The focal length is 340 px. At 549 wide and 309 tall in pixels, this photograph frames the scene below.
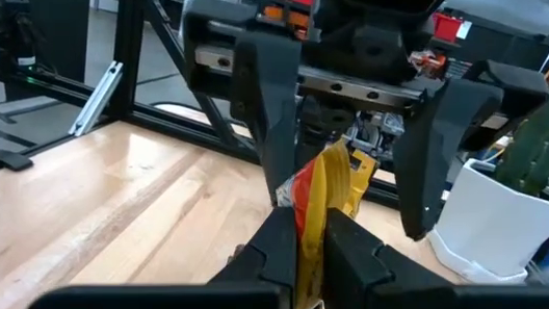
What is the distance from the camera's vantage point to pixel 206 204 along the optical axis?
0.458 m

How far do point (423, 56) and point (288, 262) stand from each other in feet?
7.062

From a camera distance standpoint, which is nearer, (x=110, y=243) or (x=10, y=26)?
(x=110, y=243)

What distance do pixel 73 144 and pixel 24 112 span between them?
2.326m

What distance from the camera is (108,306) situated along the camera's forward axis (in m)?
0.034

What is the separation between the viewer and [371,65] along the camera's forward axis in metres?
0.173

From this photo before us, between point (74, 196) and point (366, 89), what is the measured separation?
37.2 centimetres

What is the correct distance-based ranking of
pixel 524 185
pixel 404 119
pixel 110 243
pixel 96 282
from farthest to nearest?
pixel 524 185, pixel 110 243, pixel 96 282, pixel 404 119

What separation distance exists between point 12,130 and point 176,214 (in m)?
2.255

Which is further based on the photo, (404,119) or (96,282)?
(96,282)

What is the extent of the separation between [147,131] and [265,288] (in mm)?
643

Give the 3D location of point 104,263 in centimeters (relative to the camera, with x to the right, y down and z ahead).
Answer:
(-16.4, 10.5, 31.6)

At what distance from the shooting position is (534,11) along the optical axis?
13.407ft

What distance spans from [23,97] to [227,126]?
8.523ft

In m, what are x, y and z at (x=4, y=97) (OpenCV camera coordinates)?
(-1.892, -0.401, 2.298)

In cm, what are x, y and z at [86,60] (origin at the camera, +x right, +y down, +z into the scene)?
(-177.1, -88.2, 311.9)

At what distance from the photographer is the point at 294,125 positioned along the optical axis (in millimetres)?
143

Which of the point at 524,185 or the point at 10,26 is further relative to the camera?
the point at 10,26

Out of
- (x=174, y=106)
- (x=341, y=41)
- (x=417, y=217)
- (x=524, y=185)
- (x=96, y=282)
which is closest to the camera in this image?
(x=417, y=217)

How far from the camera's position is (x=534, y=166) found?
42.0 centimetres

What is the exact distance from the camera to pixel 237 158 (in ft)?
2.044

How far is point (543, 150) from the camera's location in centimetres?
41.2

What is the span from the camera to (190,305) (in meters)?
0.034
